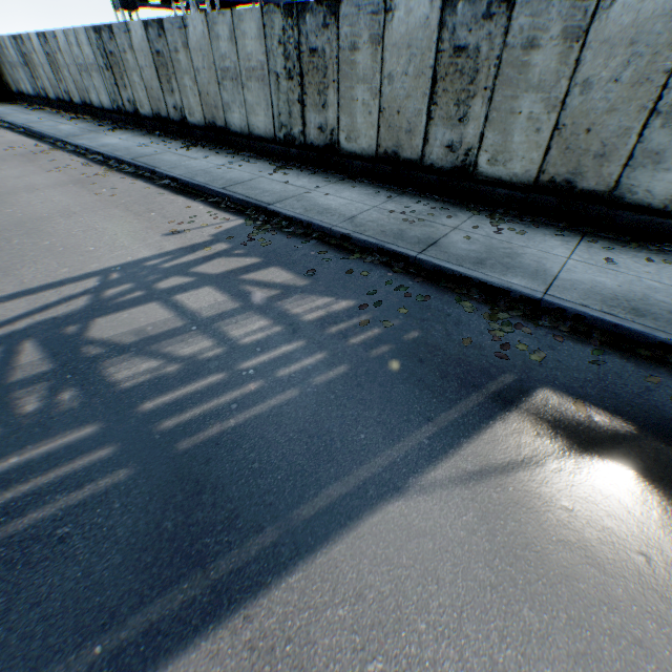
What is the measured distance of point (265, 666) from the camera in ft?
6.41

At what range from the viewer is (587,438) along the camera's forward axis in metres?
3.10

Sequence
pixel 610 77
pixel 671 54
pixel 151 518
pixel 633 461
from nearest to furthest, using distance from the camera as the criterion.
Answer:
pixel 151 518
pixel 633 461
pixel 671 54
pixel 610 77

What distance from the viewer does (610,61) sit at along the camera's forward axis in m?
5.08

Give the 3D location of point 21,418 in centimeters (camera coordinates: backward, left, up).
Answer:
(-330, 309, -81)

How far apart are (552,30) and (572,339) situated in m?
5.02

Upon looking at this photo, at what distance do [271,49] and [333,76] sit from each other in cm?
216

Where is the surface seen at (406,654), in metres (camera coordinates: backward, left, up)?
(-1.99, -0.42, -1.89)

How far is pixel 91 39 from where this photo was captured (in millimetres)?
13852

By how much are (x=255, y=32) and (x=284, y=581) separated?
11690 mm

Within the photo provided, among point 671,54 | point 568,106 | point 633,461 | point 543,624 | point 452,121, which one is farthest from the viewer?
point 452,121

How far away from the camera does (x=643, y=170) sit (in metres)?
5.43

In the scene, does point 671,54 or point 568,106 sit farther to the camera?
point 568,106

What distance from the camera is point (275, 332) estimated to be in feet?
14.1

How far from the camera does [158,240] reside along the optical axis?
6.44 m

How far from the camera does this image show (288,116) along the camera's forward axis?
941 cm

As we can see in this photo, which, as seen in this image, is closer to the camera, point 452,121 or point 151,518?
point 151,518

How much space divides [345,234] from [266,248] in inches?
58.8

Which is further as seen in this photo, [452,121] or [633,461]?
[452,121]

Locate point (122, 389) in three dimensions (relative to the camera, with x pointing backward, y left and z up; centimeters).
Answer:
(-358, 228, -57)

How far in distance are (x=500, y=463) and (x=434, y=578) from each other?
3.69 feet

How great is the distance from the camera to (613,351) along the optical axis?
4.01 m

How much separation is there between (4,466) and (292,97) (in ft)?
32.3
